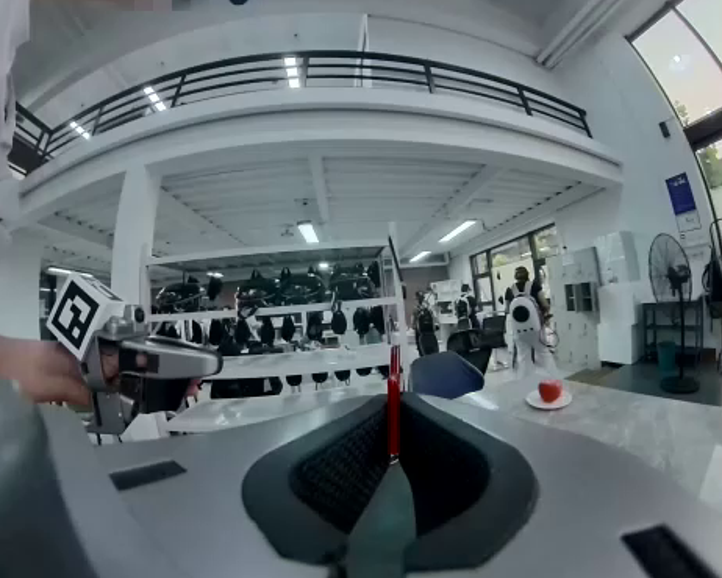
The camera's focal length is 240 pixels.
The estimated depth of the surface at (364, 260) from the camera is 229 cm.
Of the surface at (511, 199) and the surface at (455, 253), the lower depth value goes to the surface at (511, 199).
The surface at (455, 253) and the surface at (364, 260) sit about 355 cm from each other.
The distance between the lens and the surface at (255, 261) is 189 cm.
Comparing the surface at (577, 152) and the surface at (414, 253), the smaller distance from the camera belongs to the surface at (577, 152).
In camera coordinates, the surface at (536, 225) has a depth of 357 cm.
